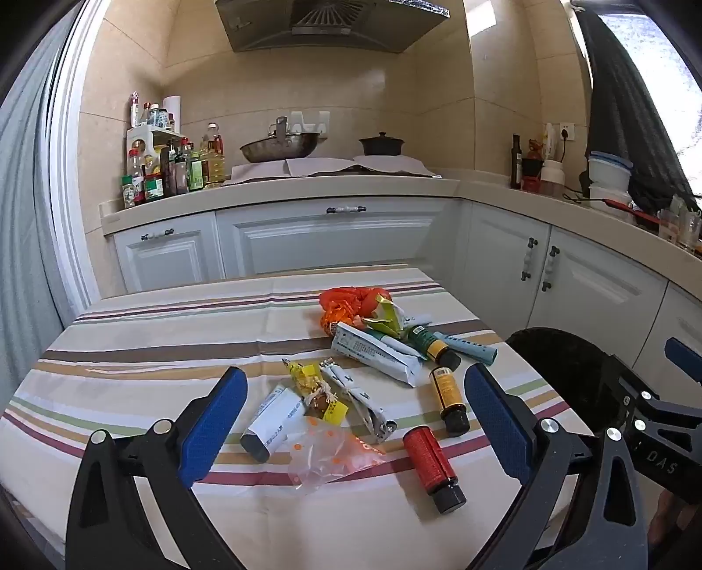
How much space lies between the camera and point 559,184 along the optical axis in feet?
2.50

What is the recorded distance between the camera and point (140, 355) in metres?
0.27

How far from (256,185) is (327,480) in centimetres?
72.5

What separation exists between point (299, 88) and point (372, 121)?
0.41 metres

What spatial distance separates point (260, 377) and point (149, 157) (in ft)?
3.09

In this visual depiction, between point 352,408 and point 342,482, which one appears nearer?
point 342,482

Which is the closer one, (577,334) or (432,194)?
(577,334)

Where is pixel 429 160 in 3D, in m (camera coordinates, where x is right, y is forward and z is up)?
(0.370, 1.185, 0.666)

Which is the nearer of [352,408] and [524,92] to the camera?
[352,408]

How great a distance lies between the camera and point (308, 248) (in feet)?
2.65

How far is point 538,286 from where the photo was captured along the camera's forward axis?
59.0 cm

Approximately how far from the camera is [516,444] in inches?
2.51

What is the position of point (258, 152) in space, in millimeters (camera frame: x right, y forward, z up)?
(-349, 828, 513)

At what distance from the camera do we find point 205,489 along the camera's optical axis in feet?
0.45

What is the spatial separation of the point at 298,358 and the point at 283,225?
0.56 m

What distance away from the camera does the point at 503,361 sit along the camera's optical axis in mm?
274

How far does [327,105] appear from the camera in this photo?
3.524 feet
